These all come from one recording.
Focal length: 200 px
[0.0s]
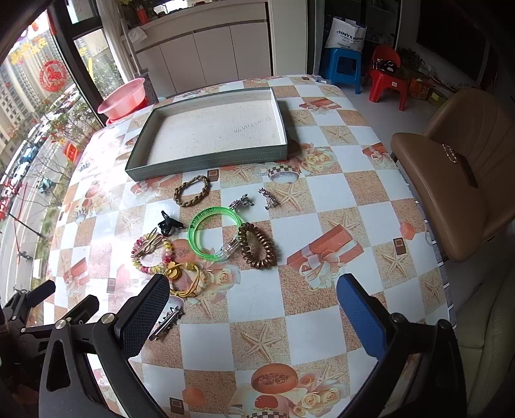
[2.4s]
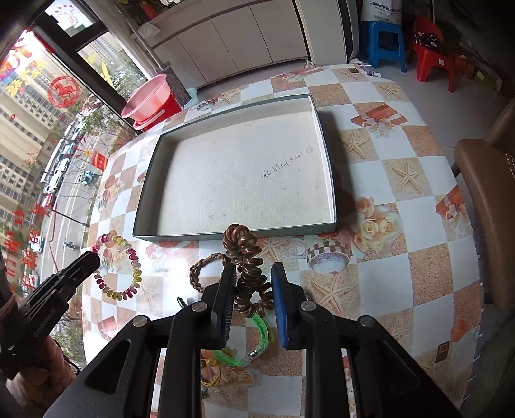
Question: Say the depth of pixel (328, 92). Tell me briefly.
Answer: About 28.3 cm from the camera.

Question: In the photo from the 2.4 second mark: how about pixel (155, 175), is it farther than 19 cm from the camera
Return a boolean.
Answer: True

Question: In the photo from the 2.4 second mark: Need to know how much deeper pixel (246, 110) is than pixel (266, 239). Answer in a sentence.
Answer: My estimate is 5.4 cm.

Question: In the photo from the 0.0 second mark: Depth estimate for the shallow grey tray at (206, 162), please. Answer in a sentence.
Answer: It's about 30.5 cm away.

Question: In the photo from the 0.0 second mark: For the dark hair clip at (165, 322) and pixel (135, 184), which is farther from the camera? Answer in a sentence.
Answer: Pixel (135, 184) sits farther back.

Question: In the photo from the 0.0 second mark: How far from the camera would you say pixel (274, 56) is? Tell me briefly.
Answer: Somewhere near 115.5 cm.

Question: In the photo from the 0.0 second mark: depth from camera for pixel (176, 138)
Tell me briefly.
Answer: Roughly 36.4 cm from the viewpoint.

